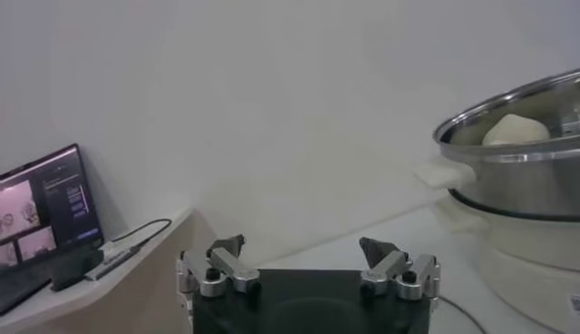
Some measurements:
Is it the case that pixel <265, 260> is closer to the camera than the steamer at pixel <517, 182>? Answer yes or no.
no
